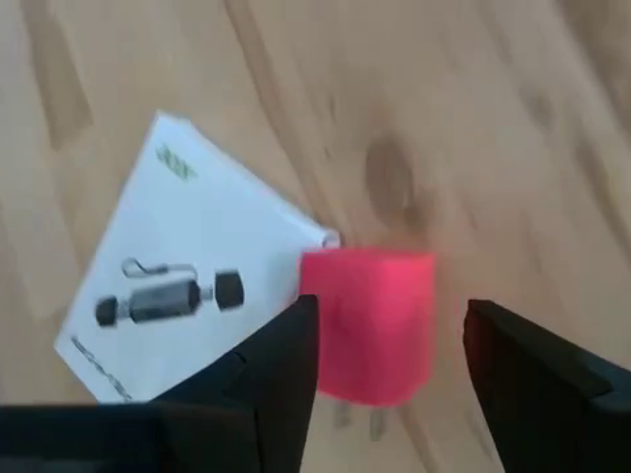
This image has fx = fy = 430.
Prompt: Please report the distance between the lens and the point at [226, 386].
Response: 2.5 in

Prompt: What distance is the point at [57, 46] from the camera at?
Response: 8.5 in

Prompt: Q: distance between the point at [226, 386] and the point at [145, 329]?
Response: 4.8 in

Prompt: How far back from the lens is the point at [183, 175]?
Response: 6.2 in

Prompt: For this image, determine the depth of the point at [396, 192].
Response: 5.4 in

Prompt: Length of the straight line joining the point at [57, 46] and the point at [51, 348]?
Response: 5.8 in

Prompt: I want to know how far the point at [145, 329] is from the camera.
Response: 6.7 in

